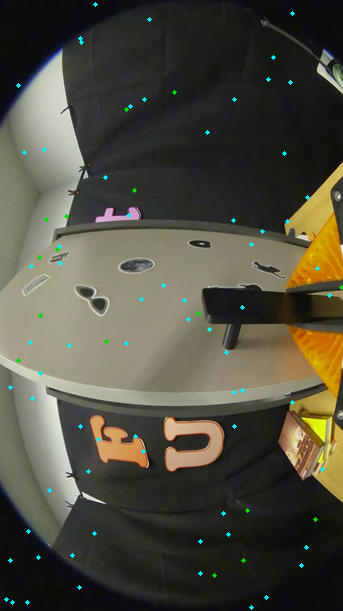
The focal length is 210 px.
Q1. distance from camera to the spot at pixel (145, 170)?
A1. Approximately 39.4 in.

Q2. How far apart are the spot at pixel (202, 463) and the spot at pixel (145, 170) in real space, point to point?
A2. Approximately 60.2 in.

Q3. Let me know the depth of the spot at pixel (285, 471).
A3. Approximately 28.7 in.

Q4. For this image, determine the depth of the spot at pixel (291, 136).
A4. Approximately 24.4 in.

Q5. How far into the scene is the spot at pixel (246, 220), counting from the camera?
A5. Approximately 37.6 in.

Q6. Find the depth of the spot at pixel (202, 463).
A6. Approximately 30.3 in.

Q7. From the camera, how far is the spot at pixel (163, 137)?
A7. Approximately 32.7 in.

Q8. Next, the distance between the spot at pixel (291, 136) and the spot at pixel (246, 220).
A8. Approximately 23.1 in.

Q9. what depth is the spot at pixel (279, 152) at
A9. Approximately 29.5 in.

